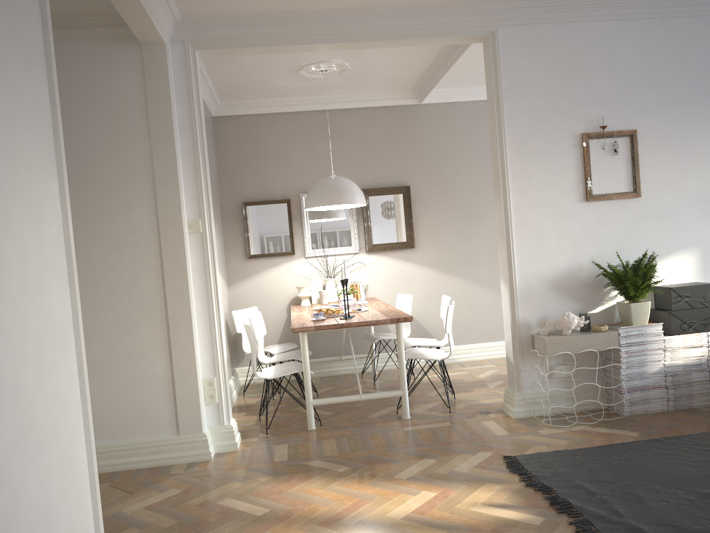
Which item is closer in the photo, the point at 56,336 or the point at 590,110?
the point at 56,336

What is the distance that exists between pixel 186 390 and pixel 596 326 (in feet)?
8.81

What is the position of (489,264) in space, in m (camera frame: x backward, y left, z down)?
(-6.39, -1.39, -0.12)

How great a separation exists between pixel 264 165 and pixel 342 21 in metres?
2.34

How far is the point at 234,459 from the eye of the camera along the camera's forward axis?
12.6 ft

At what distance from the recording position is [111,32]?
12.3 feet

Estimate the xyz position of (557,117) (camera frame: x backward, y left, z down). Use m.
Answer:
(-4.22, -1.39, -1.09)

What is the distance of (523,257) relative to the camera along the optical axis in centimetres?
423

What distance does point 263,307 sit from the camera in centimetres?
617

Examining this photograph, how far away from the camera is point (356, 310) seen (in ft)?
16.2

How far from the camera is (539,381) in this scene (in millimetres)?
4266

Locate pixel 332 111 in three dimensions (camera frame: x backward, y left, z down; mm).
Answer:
(-6173, 226, -1654)

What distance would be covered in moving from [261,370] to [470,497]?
3.22m

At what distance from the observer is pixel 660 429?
3.75m

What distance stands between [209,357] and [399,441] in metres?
1.35

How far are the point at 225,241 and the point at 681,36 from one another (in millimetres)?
4218

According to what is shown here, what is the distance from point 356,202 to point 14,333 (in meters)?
3.77

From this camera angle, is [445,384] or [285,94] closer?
[445,384]

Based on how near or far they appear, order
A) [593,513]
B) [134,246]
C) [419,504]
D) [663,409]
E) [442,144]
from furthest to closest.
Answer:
[442,144]
[663,409]
[134,246]
[419,504]
[593,513]

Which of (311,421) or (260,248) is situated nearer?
(311,421)

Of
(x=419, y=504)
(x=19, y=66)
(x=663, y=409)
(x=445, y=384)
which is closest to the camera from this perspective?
(x=19, y=66)

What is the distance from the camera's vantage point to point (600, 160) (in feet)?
14.0

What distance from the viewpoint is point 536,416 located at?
420 centimetres
